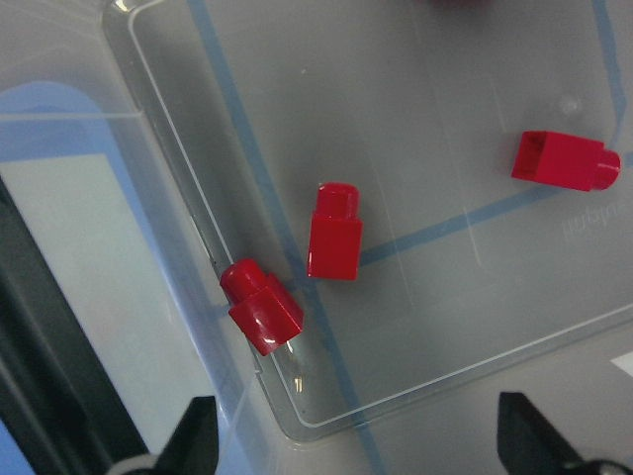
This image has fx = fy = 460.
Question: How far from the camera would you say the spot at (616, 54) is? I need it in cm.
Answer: 29.9 cm

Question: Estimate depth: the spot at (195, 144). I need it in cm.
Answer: 29.9 cm

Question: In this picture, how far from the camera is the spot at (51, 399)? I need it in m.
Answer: 0.145 m

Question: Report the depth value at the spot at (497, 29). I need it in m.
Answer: 0.293 m

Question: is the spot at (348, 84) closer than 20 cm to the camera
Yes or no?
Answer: No

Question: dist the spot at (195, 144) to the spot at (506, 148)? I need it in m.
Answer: 0.207 m

